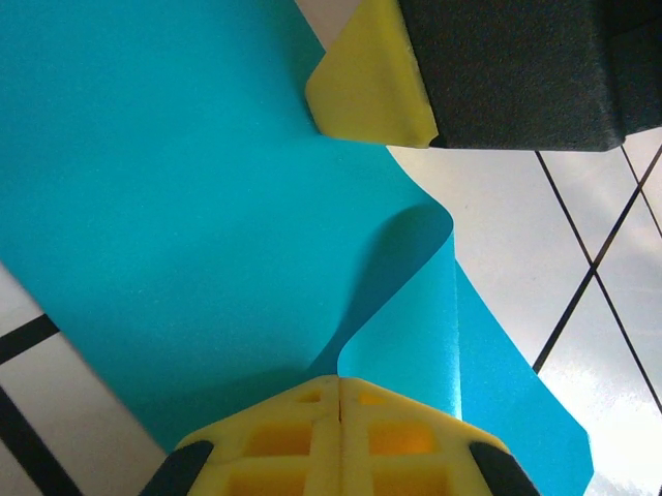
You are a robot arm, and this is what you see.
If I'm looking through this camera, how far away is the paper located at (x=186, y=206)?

~8.9 cm

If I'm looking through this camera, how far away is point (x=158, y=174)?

~8.7 cm

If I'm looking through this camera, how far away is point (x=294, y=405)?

~7.7 cm

